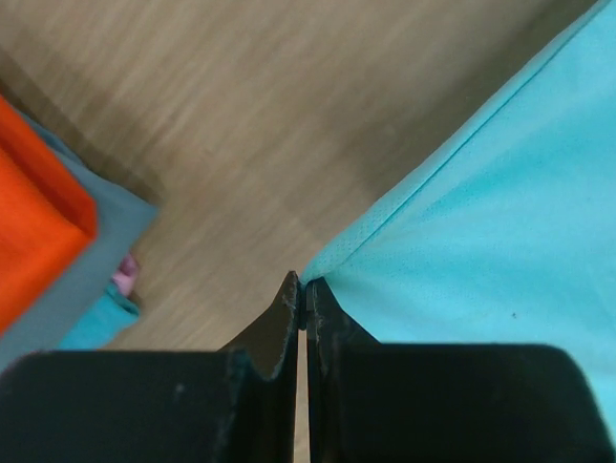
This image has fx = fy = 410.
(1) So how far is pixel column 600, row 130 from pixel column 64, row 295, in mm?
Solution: Close to 330 mm.
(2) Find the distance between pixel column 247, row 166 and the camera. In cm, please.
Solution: 28.2 cm or so.
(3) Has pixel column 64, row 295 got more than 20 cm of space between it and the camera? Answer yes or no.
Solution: Yes
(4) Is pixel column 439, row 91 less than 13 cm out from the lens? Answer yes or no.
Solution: No
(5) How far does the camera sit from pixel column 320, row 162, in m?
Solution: I'd say 0.270 m.
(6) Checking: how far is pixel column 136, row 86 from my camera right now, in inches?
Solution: It's 11.2 in away.
